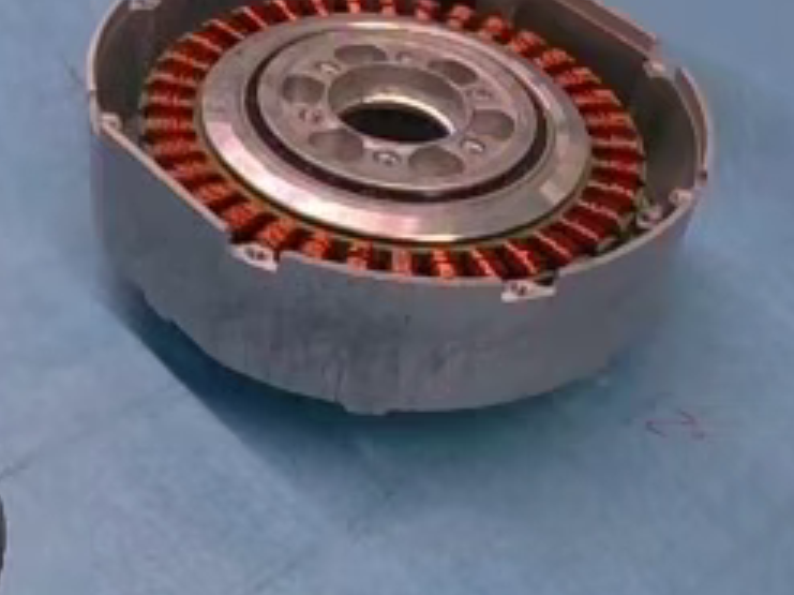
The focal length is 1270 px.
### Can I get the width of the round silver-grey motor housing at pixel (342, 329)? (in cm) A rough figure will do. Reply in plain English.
I'd put it at 9 cm.

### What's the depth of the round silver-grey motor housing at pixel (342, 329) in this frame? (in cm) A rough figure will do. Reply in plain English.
Looks like 18 cm.

